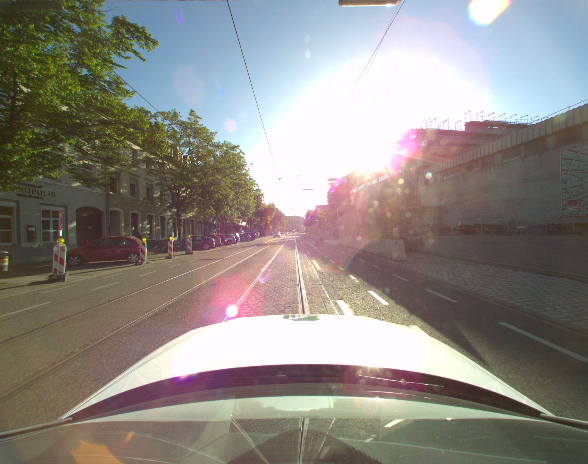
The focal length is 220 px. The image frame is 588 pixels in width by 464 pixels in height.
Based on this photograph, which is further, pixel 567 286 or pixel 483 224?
pixel 483 224

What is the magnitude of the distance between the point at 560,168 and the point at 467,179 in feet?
32.0

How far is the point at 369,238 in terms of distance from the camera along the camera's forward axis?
47.6ft

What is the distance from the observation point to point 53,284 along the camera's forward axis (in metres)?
7.60

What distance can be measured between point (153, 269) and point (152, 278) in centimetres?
265

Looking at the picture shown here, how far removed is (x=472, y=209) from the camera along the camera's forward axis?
30380 mm

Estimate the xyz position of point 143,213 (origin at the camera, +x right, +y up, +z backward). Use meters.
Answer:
(-15.24, 1.65, -21.73)

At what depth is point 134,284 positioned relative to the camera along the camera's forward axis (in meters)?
7.02

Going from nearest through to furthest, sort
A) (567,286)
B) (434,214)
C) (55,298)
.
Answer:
(567,286) → (55,298) → (434,214)

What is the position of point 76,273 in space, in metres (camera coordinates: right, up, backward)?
(-9.51, -1.82, -9.42)

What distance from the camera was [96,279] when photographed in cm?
830

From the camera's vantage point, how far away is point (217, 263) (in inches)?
437

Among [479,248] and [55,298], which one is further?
[479,248]

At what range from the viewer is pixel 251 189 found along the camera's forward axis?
29.5 m

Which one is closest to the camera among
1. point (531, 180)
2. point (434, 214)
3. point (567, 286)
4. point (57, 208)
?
point (567, 286)

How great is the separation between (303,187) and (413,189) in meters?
22.6

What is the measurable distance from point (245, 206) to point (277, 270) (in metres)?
33.1

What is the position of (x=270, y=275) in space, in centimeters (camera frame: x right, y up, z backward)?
(-95, -153, -761)

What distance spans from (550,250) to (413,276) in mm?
8192

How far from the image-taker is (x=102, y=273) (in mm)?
9605

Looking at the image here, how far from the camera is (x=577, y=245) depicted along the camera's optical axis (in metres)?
10.6

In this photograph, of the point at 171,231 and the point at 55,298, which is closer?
the point at 55,298

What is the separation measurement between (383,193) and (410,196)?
26.8 feet
